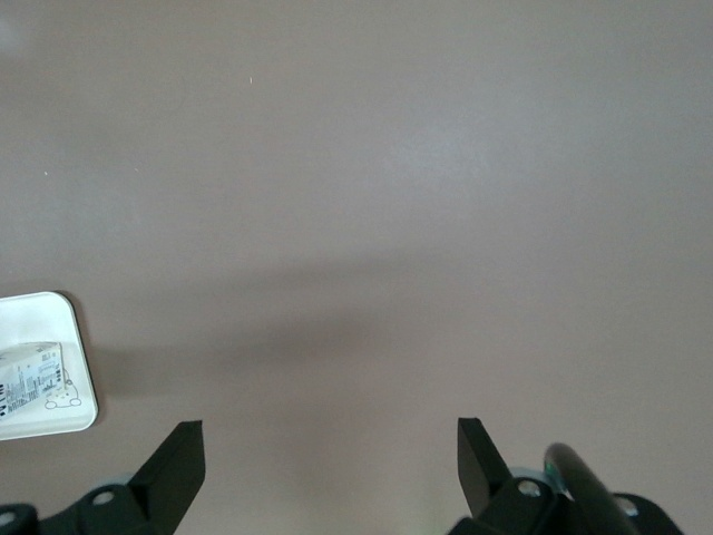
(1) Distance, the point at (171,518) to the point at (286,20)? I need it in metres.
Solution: About 0.587m.
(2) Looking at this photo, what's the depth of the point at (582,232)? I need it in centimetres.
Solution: Depth: 57.0cm.
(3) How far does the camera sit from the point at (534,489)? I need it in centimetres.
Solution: Around 10.4cm.
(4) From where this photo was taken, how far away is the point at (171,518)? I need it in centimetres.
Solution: The depth is 12.4cm.
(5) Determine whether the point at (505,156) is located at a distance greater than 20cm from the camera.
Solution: Yes.
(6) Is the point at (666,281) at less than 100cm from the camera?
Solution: Yes.
